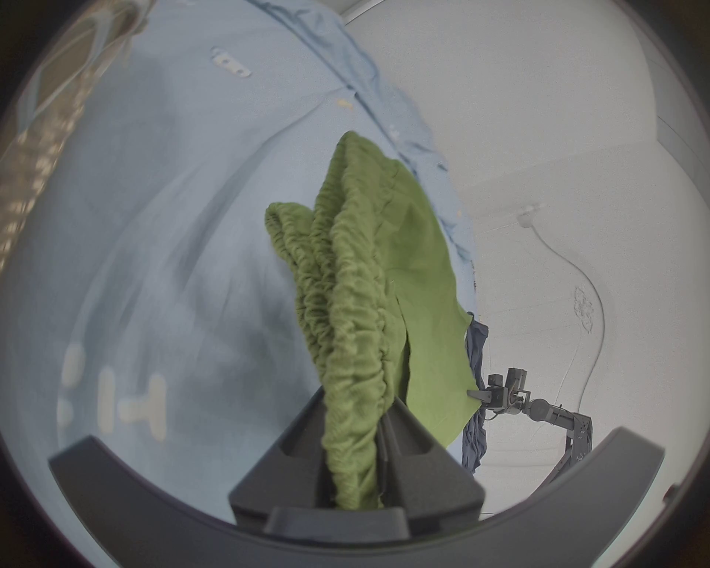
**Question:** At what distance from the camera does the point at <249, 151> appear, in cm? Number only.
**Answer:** 10.3

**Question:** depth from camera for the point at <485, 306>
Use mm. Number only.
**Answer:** 902

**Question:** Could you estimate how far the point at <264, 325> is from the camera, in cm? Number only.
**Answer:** 9.5

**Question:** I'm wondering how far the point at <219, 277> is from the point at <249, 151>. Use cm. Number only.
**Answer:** 9.0

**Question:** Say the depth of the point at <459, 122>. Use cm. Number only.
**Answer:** 97.9

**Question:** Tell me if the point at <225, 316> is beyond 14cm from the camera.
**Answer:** No

